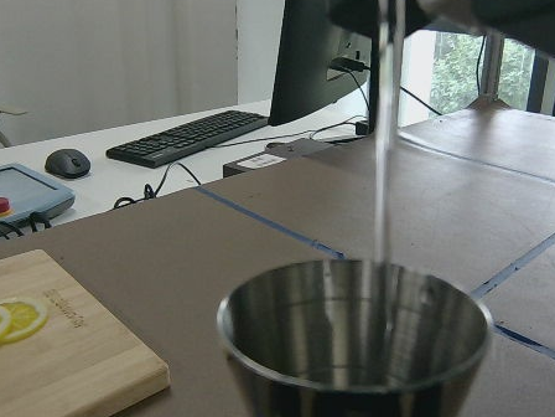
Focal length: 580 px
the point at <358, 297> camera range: 0.201 m.
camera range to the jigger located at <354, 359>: 0.203 m.
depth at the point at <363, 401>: 0.141 m.
